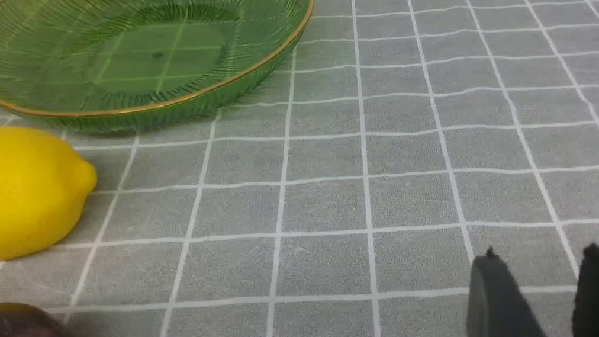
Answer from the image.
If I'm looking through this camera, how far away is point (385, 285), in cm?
Estimated at 25 centimeters.
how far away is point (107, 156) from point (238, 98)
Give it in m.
Close to 0.09 meters.
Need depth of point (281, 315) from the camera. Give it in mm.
It's roughly 247 millimeters from the lens.
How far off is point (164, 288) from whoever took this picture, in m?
0.26 meters.
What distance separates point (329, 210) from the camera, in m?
Depth: 0.29 meters.
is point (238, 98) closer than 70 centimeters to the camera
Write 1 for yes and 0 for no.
1
